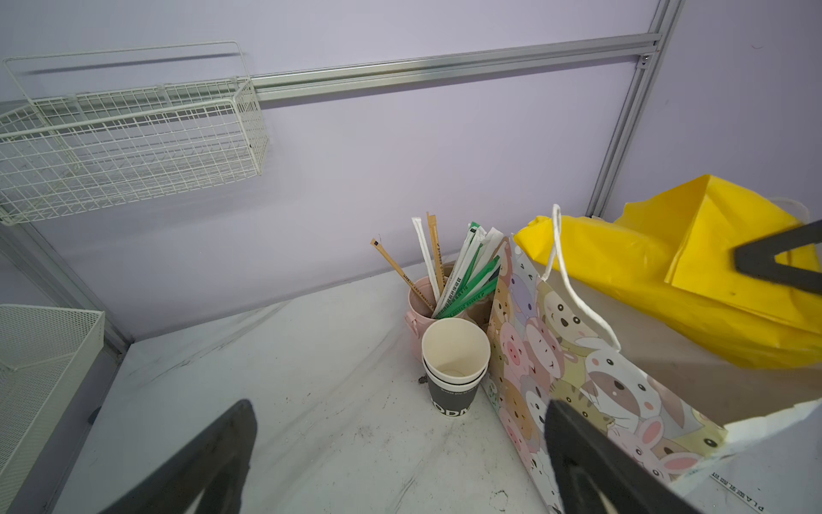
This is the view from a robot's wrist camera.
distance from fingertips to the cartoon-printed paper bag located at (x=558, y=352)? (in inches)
8.8 inches
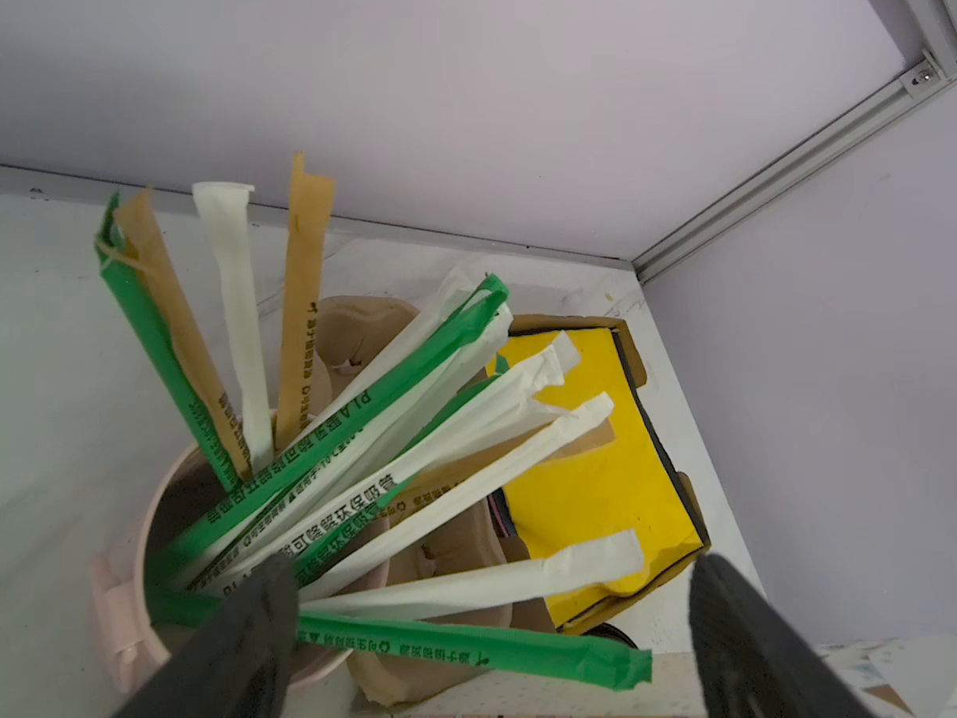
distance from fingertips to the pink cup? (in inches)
6.2 inches
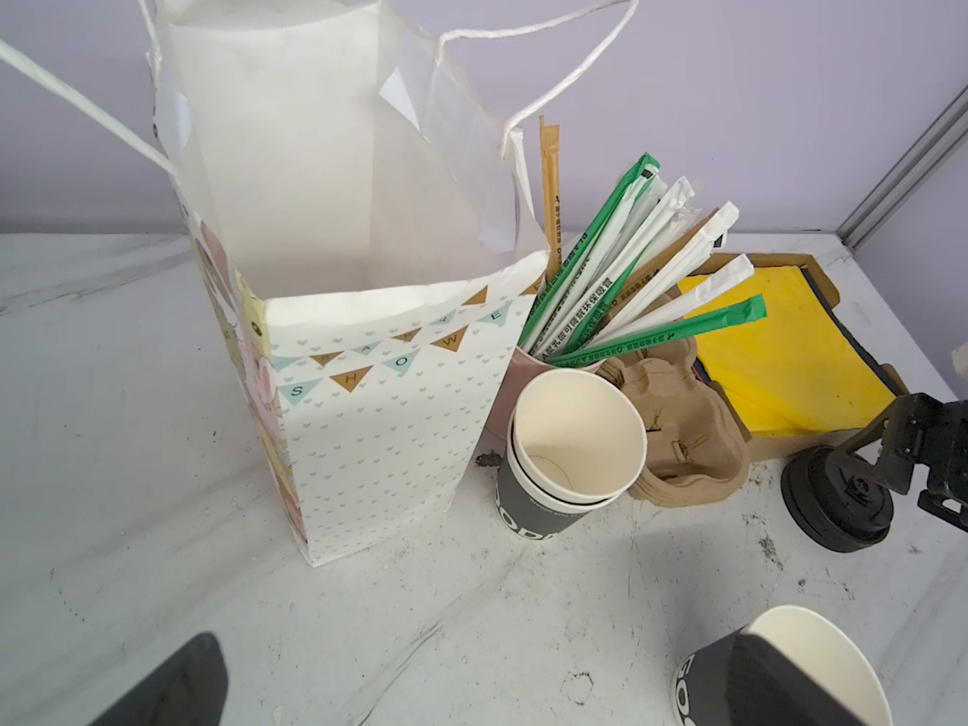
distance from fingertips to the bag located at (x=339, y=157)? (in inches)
13.5 inches
